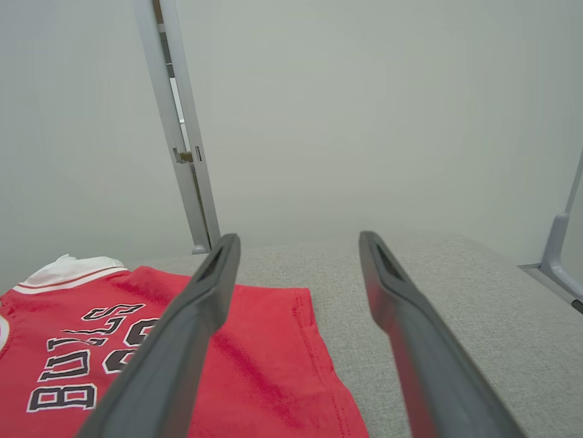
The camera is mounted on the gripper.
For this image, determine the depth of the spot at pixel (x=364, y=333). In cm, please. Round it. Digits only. 31
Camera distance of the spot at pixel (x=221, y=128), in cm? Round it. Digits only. 71
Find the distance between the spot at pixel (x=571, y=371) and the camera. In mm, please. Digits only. 259
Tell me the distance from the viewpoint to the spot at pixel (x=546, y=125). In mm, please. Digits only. 731
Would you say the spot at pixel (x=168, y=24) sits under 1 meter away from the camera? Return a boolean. True
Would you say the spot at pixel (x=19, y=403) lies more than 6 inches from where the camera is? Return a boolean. True
